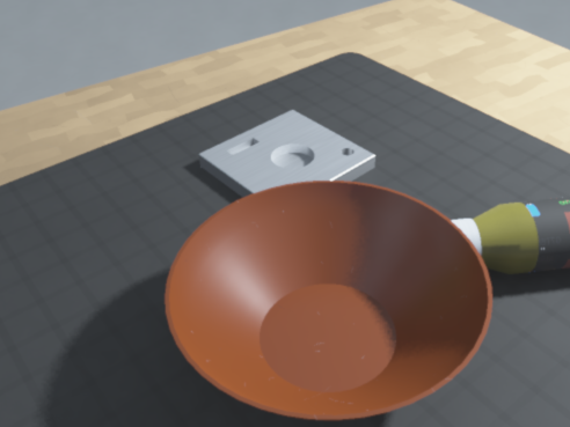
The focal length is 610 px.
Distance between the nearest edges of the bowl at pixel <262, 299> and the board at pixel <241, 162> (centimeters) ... 4.3
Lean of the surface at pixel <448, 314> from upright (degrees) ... 44
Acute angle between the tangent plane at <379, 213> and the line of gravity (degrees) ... 39
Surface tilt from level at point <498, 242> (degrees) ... 54
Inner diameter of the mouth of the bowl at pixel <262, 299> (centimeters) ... 16.0
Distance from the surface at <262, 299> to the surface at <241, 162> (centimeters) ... 14.0
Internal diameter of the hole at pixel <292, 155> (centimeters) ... 3.4
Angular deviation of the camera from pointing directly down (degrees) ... 50
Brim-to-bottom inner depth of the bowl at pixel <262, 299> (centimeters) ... 4.6
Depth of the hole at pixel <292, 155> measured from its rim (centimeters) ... 0.8
